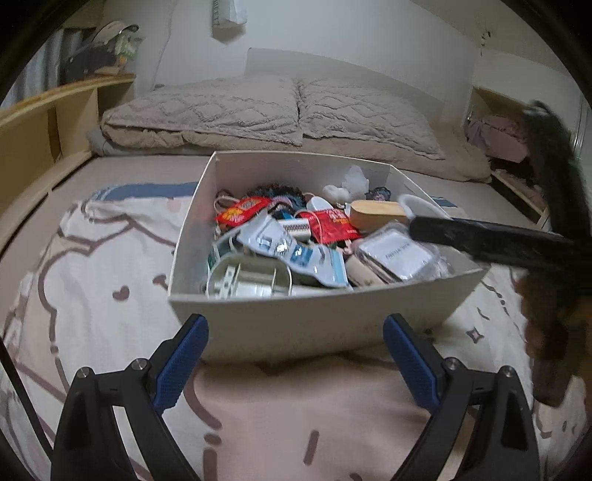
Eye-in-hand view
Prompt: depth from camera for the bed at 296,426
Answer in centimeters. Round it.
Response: 16 cm.

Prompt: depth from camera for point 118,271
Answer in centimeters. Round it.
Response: 24 cm.

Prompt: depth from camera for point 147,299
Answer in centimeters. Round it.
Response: 23 cm.

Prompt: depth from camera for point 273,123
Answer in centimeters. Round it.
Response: 64 cm.

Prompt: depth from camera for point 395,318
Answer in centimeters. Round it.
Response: 10 cm.

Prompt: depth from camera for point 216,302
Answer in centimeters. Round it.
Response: 12 cm.

